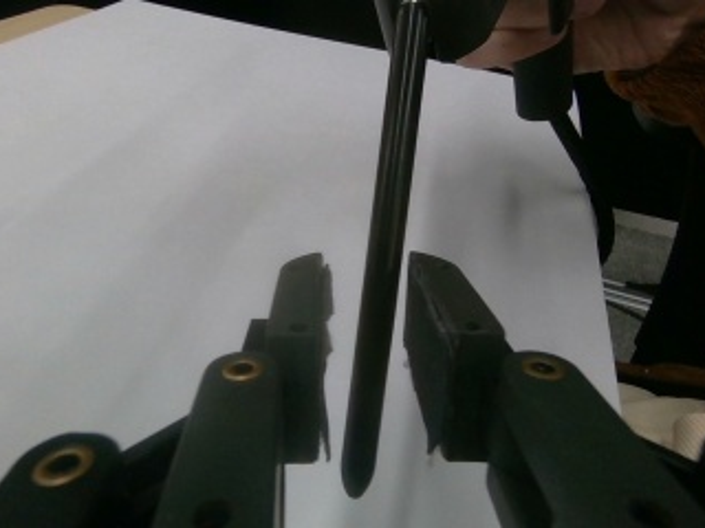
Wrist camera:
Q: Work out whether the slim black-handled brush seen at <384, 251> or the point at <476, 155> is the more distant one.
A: point at <476, 155>
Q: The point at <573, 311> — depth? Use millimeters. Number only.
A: 248
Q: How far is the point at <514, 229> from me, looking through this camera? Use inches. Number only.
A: 11.6
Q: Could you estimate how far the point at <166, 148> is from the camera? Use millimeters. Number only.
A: 308
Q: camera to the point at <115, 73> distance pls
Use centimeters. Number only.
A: 38.0
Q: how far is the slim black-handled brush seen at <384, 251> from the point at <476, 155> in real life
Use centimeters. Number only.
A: 29.4
